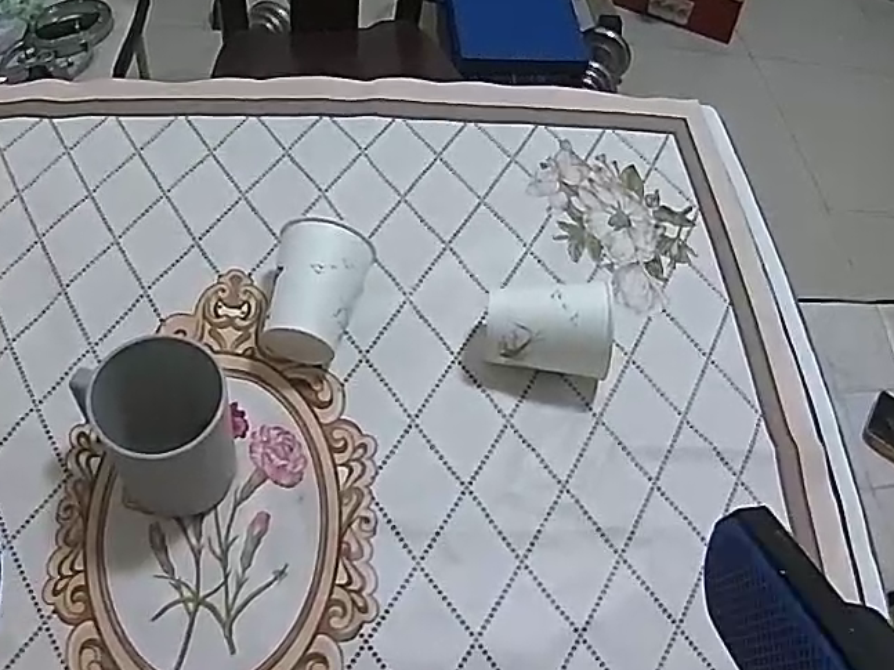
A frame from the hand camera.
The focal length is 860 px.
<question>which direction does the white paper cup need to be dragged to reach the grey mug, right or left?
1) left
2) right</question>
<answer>1) left</answer>
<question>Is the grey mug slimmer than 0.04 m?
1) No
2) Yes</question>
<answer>1) No</answer>
